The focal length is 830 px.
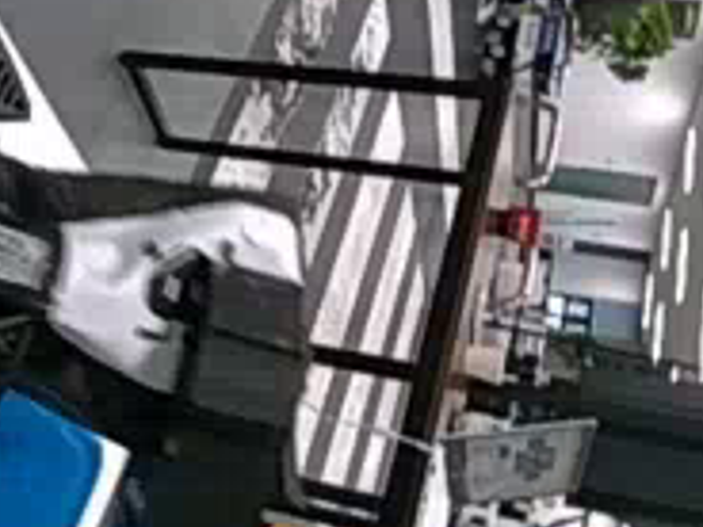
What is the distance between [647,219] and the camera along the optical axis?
8522mm

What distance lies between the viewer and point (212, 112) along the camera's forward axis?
99.22 inches

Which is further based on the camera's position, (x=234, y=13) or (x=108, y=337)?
(x=234, y=13)

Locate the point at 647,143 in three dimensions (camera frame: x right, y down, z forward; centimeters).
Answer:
(299.6, -123.7, 857.7)

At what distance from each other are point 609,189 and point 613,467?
7.291 meters

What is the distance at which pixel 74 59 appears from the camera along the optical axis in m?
1.815

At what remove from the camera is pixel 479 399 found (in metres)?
1.676

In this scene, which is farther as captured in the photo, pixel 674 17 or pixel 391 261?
pixel 674 17

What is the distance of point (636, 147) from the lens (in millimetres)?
8599

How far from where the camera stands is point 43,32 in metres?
1.694

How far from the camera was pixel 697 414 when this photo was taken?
171.7 centimetres

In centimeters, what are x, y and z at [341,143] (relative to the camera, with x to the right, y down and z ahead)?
(-5.0, -57.4, 390.5)

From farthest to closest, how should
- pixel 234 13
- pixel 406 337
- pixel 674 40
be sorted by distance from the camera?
pixel 674 40 > pixel 406 337 > pixel 234 13

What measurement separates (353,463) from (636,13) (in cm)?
596.1

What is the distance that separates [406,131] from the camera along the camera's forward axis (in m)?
5.160

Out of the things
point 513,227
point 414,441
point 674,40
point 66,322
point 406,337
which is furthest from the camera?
point 674,40

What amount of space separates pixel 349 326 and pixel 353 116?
1190mm

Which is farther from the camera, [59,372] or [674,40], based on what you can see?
[674,40]

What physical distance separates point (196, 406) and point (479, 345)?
55.40 inches

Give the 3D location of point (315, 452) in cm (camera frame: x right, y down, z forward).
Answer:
(-20.1, 99.9, 445.2)

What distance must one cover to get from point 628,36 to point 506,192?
759.3 cm

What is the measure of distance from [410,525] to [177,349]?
1.050 meters

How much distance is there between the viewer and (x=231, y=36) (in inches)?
101.29
